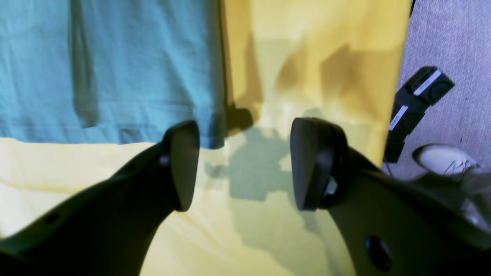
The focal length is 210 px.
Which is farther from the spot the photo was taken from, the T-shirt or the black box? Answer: black box
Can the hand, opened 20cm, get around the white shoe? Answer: Yes.
